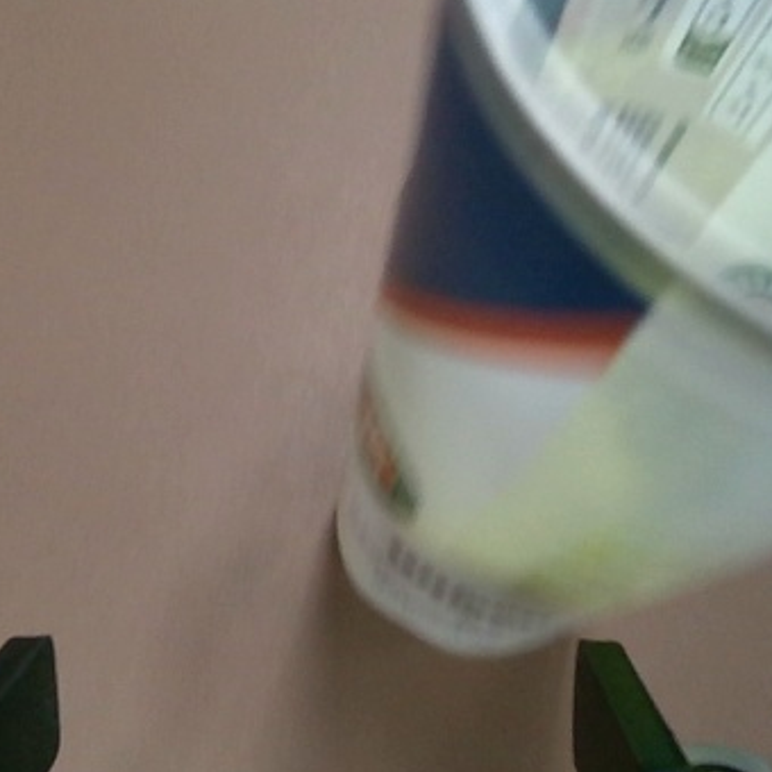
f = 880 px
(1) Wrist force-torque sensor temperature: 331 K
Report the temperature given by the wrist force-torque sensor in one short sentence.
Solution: The wrist force-torque sensor temperature is 331 K.
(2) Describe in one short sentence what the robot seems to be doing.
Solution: The gripper seems to be approaching a container on a plain surface, perhaps to pick it up.
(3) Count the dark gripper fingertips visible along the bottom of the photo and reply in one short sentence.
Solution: There are two dark gripper fingertips visible.
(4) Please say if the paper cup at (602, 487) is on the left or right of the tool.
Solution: Right
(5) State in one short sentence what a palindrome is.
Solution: A palindrome is a word or phrase that reads the same forwards and backwards.
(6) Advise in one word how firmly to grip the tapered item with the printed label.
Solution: Gently
